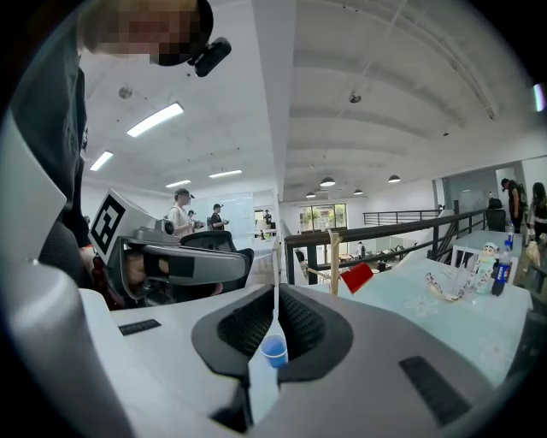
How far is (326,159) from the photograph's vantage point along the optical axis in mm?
4511

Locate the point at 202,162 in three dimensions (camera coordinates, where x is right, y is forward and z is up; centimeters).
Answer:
(-273.1, 403.2, 211.2)

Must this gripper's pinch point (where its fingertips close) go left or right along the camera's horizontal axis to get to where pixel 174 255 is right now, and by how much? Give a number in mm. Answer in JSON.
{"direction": "left", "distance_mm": 80}

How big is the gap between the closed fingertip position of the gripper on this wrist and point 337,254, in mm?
260

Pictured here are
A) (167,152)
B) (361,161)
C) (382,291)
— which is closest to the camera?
(382,291)

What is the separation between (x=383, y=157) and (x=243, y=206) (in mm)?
6319

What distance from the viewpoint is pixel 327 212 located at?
21.069 ft

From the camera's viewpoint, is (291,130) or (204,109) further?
(291,130)

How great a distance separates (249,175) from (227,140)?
1.951 m

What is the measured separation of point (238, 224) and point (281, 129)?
4.364m

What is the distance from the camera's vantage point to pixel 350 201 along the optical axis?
253.50 inches

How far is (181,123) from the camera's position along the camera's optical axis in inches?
87.07

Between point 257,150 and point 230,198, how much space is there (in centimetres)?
236.9

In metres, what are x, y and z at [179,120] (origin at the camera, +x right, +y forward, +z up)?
(-2.272, 2.078, 2.311)

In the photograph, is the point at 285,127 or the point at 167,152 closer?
the point at 285,127

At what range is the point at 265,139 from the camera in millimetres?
3429

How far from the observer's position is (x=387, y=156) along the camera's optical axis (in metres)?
4.052

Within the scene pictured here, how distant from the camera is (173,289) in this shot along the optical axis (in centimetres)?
11.4

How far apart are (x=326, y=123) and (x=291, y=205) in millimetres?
4095

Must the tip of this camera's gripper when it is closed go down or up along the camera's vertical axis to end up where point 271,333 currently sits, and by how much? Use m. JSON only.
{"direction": "down", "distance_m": 0.334}

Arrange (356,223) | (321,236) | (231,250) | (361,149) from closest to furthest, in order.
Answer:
(231,250)
(321,236)
(361,149)
(356,223)

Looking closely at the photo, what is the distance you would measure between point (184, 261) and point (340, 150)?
17.136 feet

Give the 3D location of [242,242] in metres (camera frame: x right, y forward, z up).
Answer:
(-0.570, 2.011, -0.352)

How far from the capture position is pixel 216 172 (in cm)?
473.4

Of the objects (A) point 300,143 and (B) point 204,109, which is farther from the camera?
(A) point 300,143

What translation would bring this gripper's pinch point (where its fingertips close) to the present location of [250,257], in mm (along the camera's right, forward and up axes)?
(-159, 659, -176)

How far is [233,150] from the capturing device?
3.822 meters
